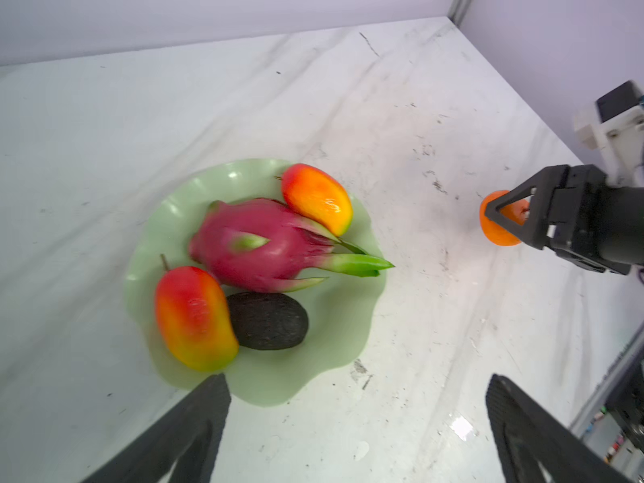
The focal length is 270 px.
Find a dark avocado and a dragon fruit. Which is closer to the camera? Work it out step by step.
Dark avocado: at (269, 319), depth ~ 24.4 cm
Dragon fruit: at (256, 242), depth ~ 22.1 cm
Depths: 22.1 < 24.4
Closer to the camera: dragon fruit
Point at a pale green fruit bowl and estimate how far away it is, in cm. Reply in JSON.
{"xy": [267, 376], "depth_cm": 23.2}
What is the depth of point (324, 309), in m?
0.29
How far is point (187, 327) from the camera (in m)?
0.20
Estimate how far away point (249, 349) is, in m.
0.25
